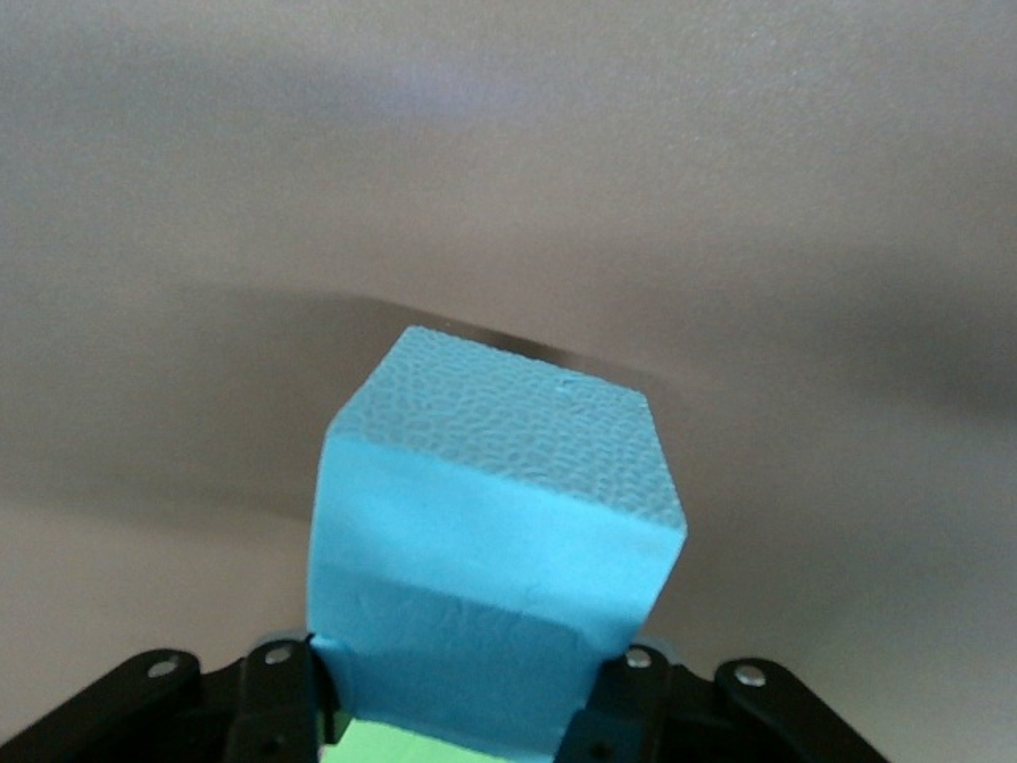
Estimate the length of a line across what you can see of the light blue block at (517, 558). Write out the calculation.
Physical span ≈ 5.7 cm
Opposite edges: (316, 501), (655, 598)
Apparent span = √((655 − 316)² + (598 − 501)²) = 353 px
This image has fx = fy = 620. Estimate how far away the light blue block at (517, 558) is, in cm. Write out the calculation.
Depth = focal length × physical span ÷ apparent span = 620 × 5.7 ÷ 353 = 10.0 cm
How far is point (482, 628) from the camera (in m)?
0.104
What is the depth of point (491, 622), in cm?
10.3
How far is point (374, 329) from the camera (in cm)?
17.5
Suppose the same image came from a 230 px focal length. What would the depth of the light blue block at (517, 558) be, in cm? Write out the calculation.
Depth = focal length × physical span ÷ apparent span = 230 × 5.7 ÷ 353 = 3.7 cm
